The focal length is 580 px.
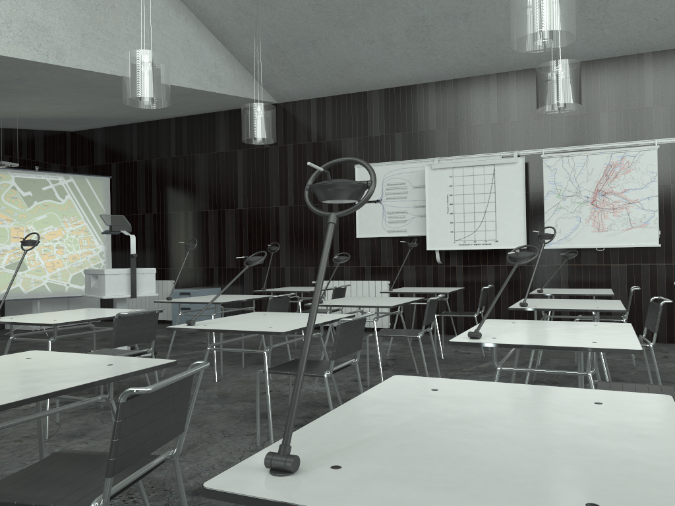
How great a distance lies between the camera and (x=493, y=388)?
4.93ft

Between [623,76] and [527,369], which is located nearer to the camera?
[527,369]

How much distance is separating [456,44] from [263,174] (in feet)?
10.7

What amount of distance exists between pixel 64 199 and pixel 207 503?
7.09 metres

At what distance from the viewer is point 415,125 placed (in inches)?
300

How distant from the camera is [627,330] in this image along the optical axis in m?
2.61

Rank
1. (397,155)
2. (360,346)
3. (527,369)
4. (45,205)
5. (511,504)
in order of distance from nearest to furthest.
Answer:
1. (511,504)
2. (527,369)
3. (360,346)
4. (397,155)
5. (45,205)

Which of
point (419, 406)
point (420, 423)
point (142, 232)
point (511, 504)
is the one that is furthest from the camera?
point (142, 232)

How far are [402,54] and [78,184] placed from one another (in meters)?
5.00

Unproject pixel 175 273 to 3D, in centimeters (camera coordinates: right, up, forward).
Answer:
(-253, -31, 914)

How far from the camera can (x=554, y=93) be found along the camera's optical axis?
4.85 meters

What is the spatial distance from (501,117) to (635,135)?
4.92 feet

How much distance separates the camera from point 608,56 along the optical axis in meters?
6.72

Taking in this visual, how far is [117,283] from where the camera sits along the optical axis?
18.4 feet

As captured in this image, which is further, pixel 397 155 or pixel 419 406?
pixel 397 155

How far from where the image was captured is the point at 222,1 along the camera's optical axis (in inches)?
257

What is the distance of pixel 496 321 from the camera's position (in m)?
3.03

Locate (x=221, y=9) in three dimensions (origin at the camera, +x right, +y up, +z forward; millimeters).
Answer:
(-1323, 2769, 6646)

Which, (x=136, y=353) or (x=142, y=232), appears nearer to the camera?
(x=136, y=353)

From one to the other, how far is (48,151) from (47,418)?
7.47 meters

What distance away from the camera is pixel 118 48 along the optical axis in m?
5.65

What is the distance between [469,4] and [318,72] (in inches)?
86.7

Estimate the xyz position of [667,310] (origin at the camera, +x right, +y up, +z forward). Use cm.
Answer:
(363, -63, 643)
